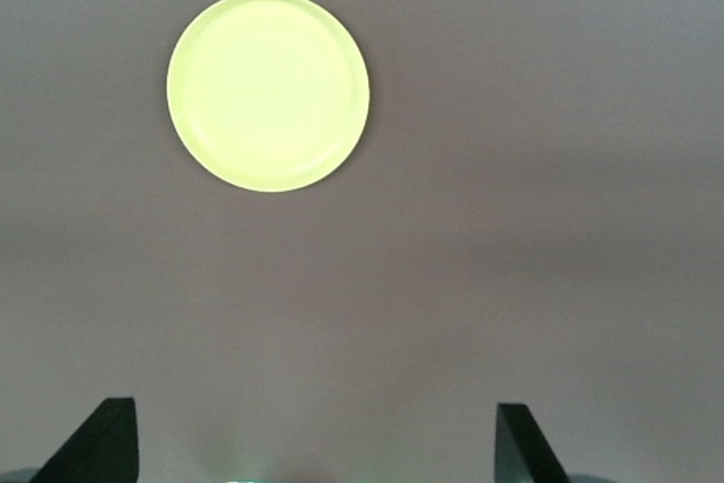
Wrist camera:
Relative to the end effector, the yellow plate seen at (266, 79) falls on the left.
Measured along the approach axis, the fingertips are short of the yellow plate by 42.2 centimetres.
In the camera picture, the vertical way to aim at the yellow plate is up.
